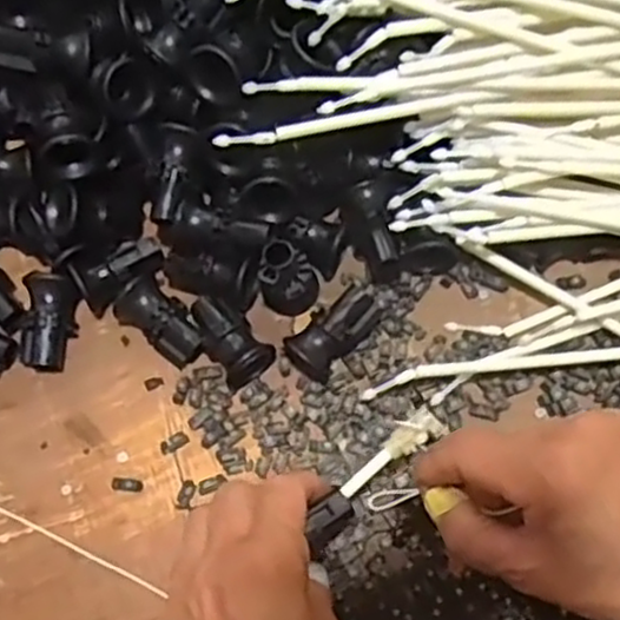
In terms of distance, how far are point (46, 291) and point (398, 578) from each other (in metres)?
0.229

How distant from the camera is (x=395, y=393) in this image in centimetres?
42.1

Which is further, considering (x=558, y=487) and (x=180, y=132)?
(x=180, y=132)

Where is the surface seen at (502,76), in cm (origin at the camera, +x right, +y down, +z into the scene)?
(9.1, -10.9, 40.5)

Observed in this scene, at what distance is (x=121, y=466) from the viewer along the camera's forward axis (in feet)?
1.382

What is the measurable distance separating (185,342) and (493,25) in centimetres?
21.0

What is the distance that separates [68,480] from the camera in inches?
16.54

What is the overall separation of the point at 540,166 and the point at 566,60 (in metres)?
0.049

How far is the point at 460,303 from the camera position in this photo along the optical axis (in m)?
0.438

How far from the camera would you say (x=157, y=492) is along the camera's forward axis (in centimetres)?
41.7

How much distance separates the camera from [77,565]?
1.336ft

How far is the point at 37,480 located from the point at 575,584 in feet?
0.879

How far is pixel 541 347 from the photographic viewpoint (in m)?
0.415

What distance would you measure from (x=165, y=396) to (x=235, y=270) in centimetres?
7.5

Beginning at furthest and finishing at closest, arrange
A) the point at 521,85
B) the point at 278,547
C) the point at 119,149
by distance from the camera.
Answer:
1. the point at 119,149
2. the point at 521,85
3. the point at 278,547

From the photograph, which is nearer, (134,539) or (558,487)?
(558,487)

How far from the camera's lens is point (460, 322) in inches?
17.09

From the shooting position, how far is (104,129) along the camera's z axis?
0.434m

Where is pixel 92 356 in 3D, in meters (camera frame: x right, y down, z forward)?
(-0.115, 0.025, 0.444)

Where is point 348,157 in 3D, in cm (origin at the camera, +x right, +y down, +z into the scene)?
(2.0, -7.8, 44.4)

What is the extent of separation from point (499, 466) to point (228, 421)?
0.560ft

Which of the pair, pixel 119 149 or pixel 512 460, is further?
pixel 119 149

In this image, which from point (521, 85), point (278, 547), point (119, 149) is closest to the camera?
point (278, 547)
